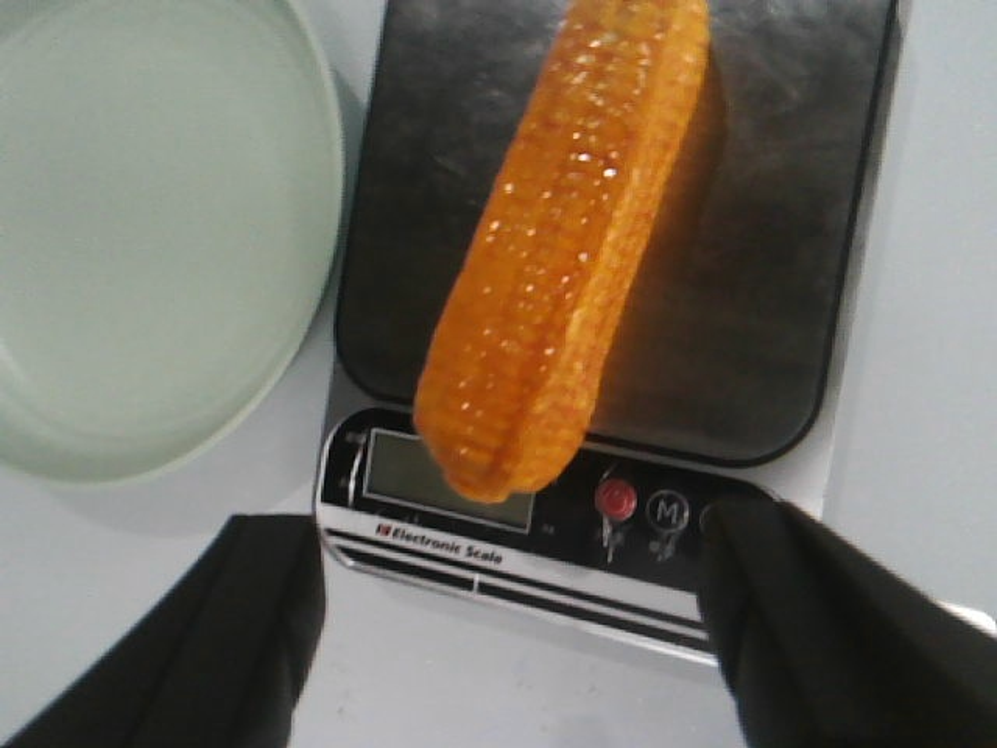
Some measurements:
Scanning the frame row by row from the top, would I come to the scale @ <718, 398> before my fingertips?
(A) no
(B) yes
(B) yes
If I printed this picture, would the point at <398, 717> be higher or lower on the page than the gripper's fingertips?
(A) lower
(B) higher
(A) lower
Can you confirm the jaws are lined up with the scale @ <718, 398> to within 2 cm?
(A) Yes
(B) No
(B) No
